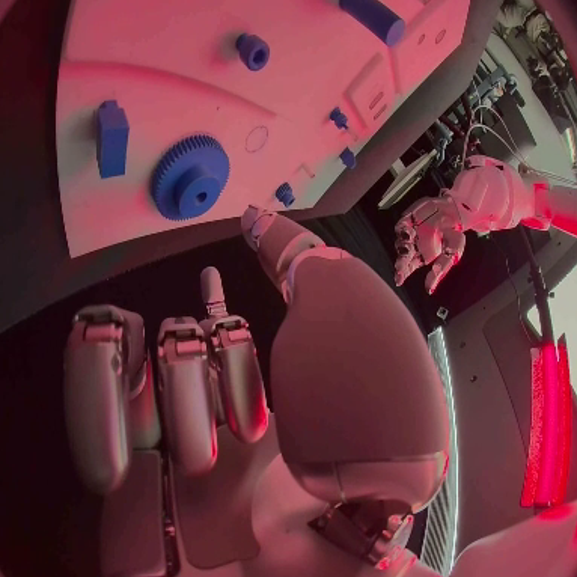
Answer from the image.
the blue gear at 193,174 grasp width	5.6 centimetres
